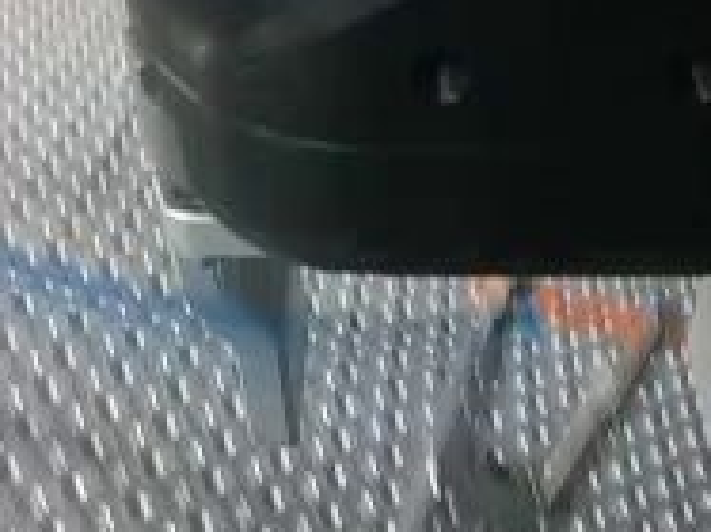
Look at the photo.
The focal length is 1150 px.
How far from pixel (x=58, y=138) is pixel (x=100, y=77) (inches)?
3 inches
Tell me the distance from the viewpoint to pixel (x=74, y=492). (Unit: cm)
35 centimetres
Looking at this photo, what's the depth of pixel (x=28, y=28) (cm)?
61 centimetres
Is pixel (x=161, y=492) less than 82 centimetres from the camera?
Yep
